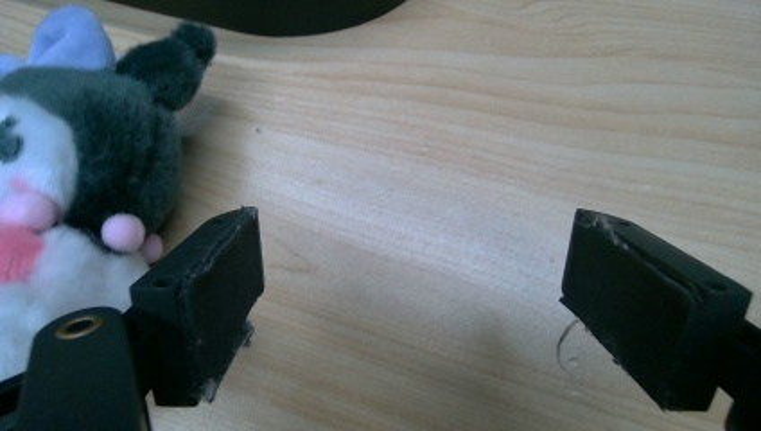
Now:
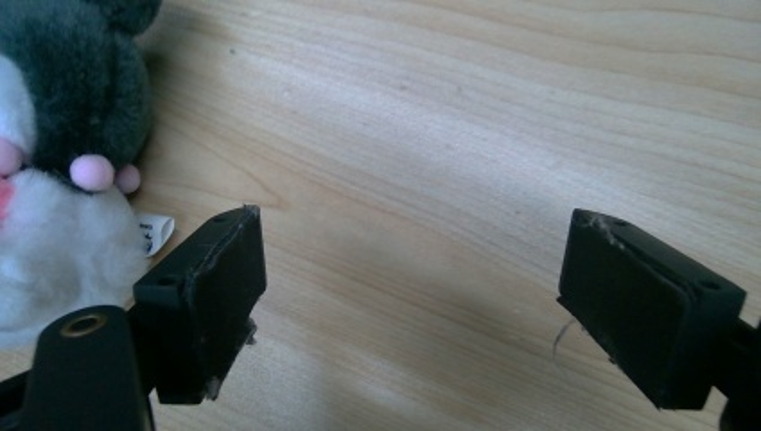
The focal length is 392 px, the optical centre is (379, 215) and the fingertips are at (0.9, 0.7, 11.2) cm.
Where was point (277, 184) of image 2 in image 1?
[303, 247]
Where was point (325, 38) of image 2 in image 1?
[345, 116]
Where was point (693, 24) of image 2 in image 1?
[667, 91]
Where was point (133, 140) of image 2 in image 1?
[164, 205]
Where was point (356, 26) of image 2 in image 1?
[372, 104]
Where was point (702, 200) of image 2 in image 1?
[725, 237]
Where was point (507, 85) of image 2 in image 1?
[517, 146]
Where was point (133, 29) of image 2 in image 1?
[174, 104]
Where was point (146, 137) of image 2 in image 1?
[173, 207]
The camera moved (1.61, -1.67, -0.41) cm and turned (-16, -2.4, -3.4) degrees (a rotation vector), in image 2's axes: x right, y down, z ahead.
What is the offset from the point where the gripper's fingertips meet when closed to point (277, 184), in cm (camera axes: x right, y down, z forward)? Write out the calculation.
Same point in image 1: (303, 247)
Lens distortion: small
With the camera's turn undone = (303, 247) rotated by (16, 2.4, 3.4) degrees = (320, 132)
Disparity in y = 132 - 184 = -52 px
Pixels from centre = 132 - 215 = -83 px
Depth = (focal length · move down - pixels from centre · move ahead) / disparity = (392 · (-1.67) - (-83) · (-0.41)) / (-52) = (-654.64 - 34.03) / (-52) = -688.67 / (-52) = 13.2 cm
Right of the camera = (x - centre x) · depth / focal length = (277 - 379) · 13.2 / 392 = -3.4 cm
Down from the camera = (y - centre y) · depth / focal length = (184 - 215) · 13.2 / 392 = -1.0 cm
From the fingertips = (right, down, depth) - fingertips = (-3.4, -1.0, 13.2) - (0.9, 0.7, 11.2) = (-4.3, -1.7, 2.0) cm
Between the fingers? no
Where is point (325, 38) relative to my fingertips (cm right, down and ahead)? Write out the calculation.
Same point in image 1: (345, 116)
Lens distortion: small
With the camera's turn undone = (345, 116) rotated by (16, 2.4, 3.4) degrees = (369, -14)
Disparity in y = -14 - 38 = -52 px
Pixels from centre = -14 - 215 = -229 px
Depth = (focal length · move down - pixels from centre · move ahead) / disparity = (392 · (-1.67) - (-229) · (-0.41)) / (-52) = (-654.64 - 93.89) / (-52) = -748.53 / (-52) = 14.4 cm
Right of the camera = (x - centre x) · depth / focal length = (325 - 379) · 14.4 / 392 = -2.0 cm
Down from the camera = (y - centre y) · depth / focal length = (38 - 215) · 14.4 / 392 = -6.5 cm
From the fingertips = (right, down, depth) - fingertips = (-2.0, -6.5, 14.4) - (0.9, 0.7, 11.2) = (-2.9, -7.2, 3.2) cm
Between the fingers? no
